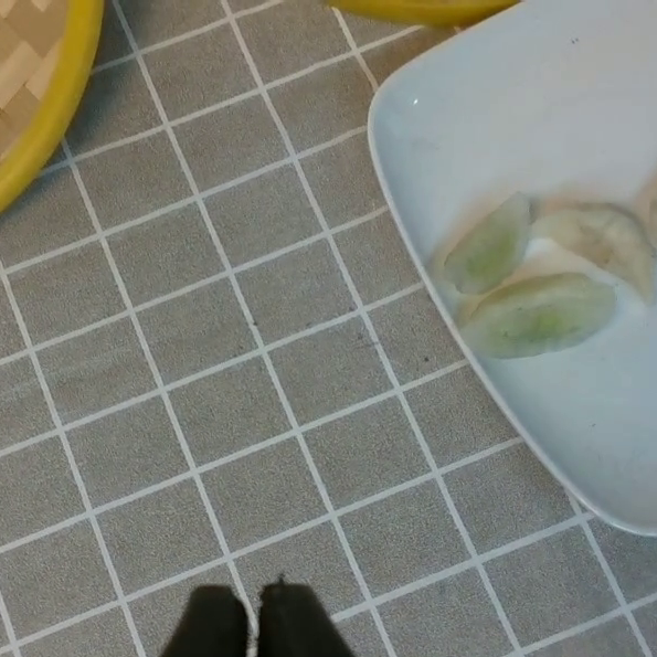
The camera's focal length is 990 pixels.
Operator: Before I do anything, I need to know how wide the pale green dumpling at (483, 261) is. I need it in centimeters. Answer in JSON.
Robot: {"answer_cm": 2.4}
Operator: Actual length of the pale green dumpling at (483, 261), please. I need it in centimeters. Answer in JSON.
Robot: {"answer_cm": 4.5}
